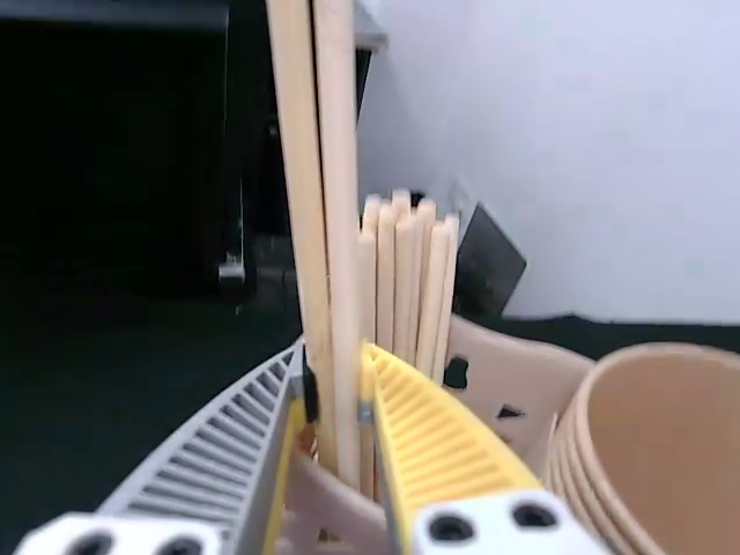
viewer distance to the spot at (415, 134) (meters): 1.50
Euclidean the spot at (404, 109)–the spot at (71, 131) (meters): 1.24
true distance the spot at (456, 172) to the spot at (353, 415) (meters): 1.27
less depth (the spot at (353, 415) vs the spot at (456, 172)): spot at (353, 415)
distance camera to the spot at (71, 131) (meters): 0.40
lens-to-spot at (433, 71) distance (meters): 1.37
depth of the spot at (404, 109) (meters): 1.53
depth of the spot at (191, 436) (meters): 0.09
